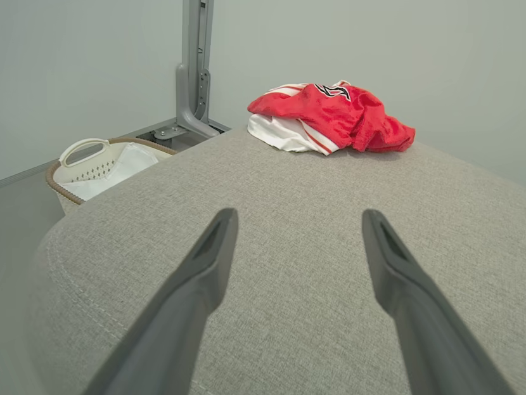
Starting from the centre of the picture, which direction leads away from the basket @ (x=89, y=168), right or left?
right
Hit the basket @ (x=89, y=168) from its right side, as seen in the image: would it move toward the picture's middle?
no
